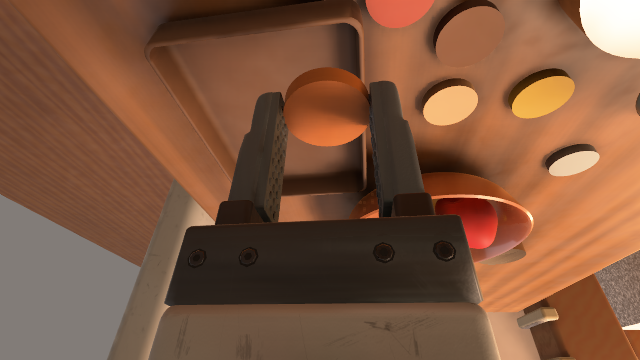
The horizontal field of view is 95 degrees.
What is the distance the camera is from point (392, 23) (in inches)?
6.36

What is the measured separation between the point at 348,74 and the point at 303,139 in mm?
35

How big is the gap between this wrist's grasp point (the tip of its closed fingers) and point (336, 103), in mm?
11

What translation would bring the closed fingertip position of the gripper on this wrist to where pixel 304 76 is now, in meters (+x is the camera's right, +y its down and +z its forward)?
(-0.009, -0.006, -0.013)

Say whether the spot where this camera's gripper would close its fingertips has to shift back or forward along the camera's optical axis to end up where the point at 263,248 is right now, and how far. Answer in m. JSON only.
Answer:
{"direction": "back", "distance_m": 0.055}

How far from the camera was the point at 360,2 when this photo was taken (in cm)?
16.1

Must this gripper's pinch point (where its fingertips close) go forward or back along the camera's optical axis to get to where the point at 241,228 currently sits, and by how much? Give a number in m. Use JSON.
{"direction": "back", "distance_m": 0.051}

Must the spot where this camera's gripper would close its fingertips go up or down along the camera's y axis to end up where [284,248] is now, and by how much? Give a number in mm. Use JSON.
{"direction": "down", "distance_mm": 49}

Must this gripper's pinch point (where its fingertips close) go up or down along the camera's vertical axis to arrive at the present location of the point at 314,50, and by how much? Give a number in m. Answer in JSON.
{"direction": "up", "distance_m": 0.046}

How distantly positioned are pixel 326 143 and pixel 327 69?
3.5 cm

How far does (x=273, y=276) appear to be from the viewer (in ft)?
0.218

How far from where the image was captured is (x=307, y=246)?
2.73 inches

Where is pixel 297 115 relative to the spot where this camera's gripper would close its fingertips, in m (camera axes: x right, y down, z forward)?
(-0.012, 0.007, -0.004)

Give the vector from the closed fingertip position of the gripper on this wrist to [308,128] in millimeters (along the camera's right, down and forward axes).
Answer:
(-8, 11, 2)

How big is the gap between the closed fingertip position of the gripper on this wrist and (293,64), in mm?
78

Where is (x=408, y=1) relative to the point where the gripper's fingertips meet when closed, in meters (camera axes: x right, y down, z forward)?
(0.043, -0.059, 0.026)

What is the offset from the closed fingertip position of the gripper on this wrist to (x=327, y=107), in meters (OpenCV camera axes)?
(0.000, 0.004, -0.008)

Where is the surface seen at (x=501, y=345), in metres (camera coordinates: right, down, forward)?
(1.503, 1.370, 2.448)

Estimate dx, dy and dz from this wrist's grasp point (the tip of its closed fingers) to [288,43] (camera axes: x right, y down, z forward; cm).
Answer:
(-2.2, -4.9, 5.1)

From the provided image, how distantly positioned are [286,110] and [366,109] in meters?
0.032
